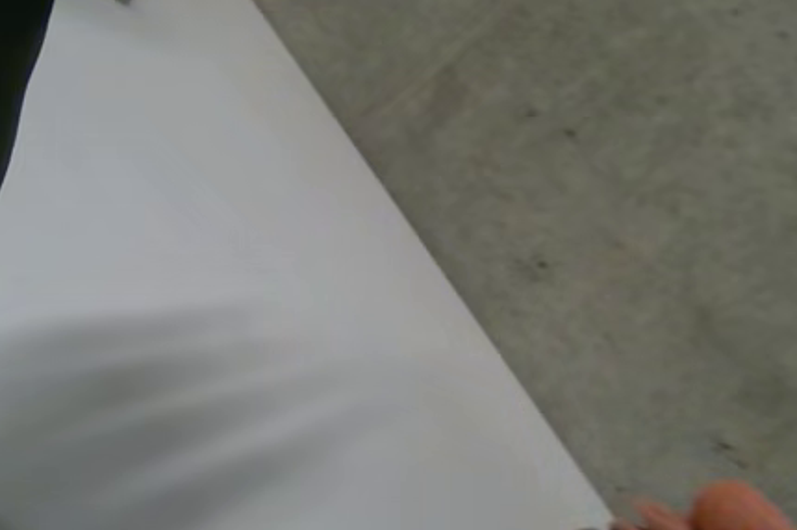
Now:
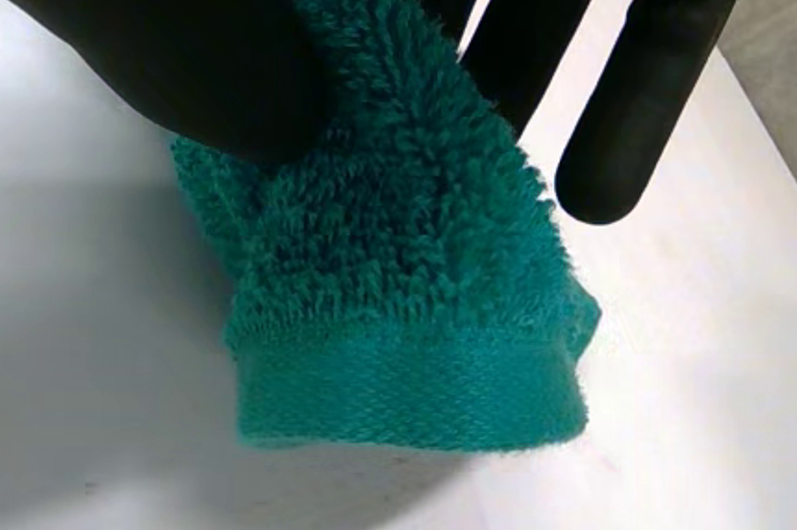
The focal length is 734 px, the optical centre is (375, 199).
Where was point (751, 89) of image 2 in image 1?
[381, 171]
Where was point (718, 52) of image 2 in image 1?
[347, 141]
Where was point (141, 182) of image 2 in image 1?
out of view
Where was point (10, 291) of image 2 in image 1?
out of view
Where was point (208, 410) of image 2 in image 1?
out of view
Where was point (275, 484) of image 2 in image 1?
out of view
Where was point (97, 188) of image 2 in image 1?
out of view
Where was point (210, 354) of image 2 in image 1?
out of view
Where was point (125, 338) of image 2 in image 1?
out of view
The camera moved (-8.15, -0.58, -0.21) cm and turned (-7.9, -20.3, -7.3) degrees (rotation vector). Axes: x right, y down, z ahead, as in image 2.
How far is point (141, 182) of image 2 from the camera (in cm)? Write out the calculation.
Match in image 1: out of view, so can't triangulate
Estimated depth ≈ 17.5 cm
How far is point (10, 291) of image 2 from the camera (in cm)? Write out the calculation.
Match in image 1: out of view, so can't triangulate
Estimated depth ≈ 14.3 cm
